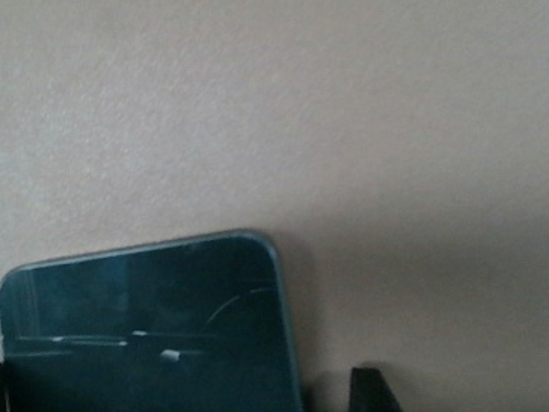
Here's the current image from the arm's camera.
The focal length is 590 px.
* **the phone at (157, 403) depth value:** 14 centimeters.
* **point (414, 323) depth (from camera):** 15 centimeters.
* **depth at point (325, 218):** 15 centimeters.
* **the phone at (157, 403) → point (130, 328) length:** 2 centimeters.
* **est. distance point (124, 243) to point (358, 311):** 6 centimeters.
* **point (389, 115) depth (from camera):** 15 centimeters.
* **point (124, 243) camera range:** 16 centimeters.
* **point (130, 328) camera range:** 14 centimeters.
